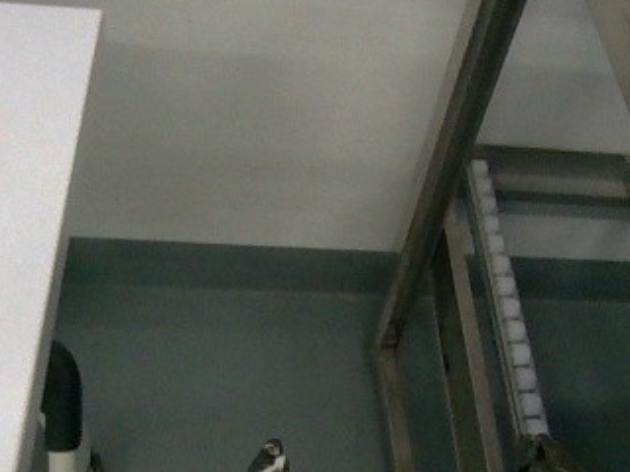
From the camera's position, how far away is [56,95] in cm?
58.0

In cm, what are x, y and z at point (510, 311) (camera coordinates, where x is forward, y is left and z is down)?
(103.2, -25.6, 10.1)

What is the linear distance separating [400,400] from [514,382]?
26.2 cm

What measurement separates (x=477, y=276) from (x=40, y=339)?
2.485ft

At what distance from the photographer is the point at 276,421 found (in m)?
1.232

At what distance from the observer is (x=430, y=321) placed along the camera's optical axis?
123.2 cm

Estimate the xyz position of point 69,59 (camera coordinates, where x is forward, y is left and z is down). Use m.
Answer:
(0.610, 0.181, -0.130)

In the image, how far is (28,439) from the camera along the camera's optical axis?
0.393 metres

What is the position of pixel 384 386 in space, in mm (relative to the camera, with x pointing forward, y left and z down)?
(1226, -110, 236)

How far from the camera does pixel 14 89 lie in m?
0.578

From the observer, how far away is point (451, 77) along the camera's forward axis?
0.919 meters

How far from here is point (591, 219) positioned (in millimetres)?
1250

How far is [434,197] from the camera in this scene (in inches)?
40.26

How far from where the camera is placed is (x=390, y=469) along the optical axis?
1.176 meters

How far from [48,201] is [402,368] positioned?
839 millimetres
